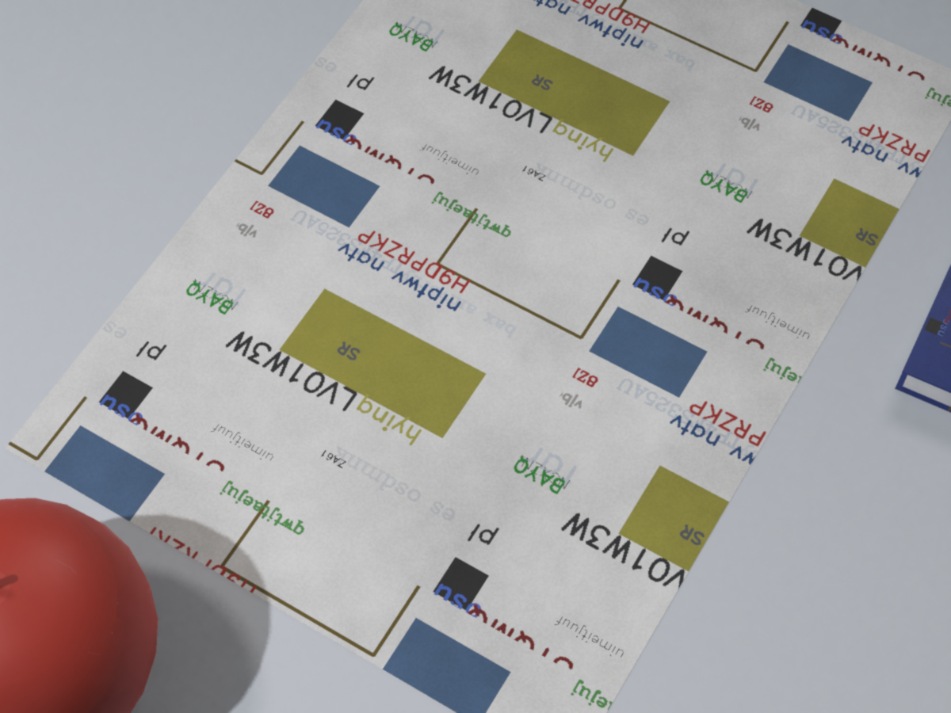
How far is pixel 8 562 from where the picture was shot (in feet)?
1.60

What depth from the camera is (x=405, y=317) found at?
1.988 ft

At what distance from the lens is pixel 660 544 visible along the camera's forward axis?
566 millimetres

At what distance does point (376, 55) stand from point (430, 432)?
155 millimetres

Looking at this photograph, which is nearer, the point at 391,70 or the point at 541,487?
the point at 541,487

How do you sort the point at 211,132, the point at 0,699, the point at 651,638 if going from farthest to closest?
the point at 211,132
the point at 651,638
the point at 0,699

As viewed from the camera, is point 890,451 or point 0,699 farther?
point 890,451

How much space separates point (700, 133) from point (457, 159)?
8.7 centimetres

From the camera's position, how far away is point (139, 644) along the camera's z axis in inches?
19.84

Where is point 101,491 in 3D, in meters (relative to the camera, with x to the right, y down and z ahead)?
(-0.120, 0.043, 0.576)

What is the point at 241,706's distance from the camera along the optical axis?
0.54 m

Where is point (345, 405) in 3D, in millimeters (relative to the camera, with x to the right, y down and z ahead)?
(-42, 16, 590)

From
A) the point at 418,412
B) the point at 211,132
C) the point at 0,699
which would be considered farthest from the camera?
the point at 211,132

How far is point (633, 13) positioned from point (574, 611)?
0.24 m

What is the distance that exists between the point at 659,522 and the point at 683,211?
11.7 centimetres

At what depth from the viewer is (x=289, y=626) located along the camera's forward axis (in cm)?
55.5

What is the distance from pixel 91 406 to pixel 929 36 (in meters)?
0.33

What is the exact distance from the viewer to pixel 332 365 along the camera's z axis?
23.52 inches

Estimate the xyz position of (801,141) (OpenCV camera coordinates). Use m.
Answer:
(0.116, -0.076, 0.639)

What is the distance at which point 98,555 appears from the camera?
501mm

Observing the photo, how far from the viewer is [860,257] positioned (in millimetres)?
616

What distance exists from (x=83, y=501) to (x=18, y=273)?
0.297 feet

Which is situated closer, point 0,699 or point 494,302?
point 0,699
